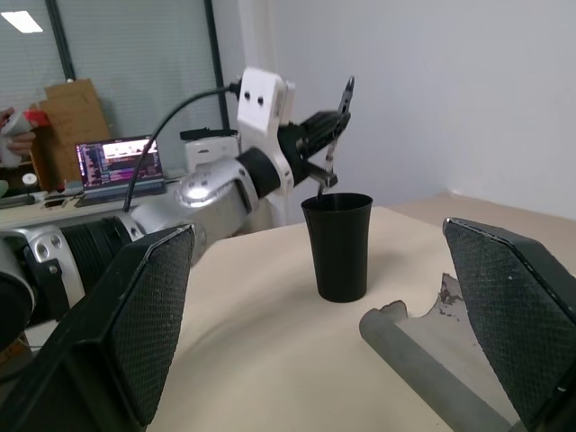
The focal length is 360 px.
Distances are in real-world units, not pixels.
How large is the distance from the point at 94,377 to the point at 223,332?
1.118 feet

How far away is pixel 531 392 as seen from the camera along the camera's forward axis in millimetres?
67

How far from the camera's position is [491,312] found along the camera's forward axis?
79 mm

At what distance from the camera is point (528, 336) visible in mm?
67

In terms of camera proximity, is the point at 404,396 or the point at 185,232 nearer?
the point at 185,232

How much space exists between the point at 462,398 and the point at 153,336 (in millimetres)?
247

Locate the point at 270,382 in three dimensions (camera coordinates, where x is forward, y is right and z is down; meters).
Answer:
(0.305, -0.013, 0.144)

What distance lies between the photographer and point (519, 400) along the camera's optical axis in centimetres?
7.0

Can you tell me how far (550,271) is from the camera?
2.60 inches

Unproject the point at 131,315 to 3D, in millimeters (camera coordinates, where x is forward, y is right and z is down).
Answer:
(64, -28, 18)

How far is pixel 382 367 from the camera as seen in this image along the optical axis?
0.308 metres

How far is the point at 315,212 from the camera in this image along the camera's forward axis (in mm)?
376

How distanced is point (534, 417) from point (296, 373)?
0.883 feet

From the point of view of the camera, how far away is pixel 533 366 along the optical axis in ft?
0.217

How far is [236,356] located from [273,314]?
7.6 cm

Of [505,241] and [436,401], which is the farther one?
[436,401]

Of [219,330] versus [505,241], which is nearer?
[505,241]

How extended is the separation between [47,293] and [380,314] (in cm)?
26.8

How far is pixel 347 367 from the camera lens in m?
0.313

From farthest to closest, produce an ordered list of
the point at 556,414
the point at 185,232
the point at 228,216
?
1. the point at 228,216
2. the point at 185,232
3. the point at 556,414

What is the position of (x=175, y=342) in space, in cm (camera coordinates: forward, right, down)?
(8.4, -2.6, 3.0)

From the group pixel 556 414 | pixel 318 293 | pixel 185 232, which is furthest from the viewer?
pixel 318 293
